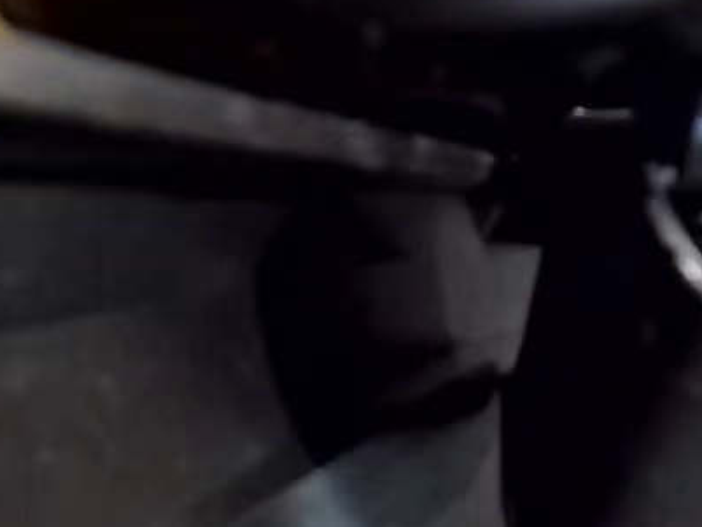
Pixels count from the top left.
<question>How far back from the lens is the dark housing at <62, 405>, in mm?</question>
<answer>49 mm</answer>
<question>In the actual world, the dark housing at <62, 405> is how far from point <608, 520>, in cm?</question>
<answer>5.7 cm</answer>
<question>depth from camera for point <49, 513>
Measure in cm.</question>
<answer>4.8 cm</answer>
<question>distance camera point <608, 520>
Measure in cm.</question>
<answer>5.7 cm</answer>
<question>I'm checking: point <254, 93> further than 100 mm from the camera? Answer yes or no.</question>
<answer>no</answer>
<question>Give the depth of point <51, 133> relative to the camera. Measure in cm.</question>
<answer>4.8 cm</answer>
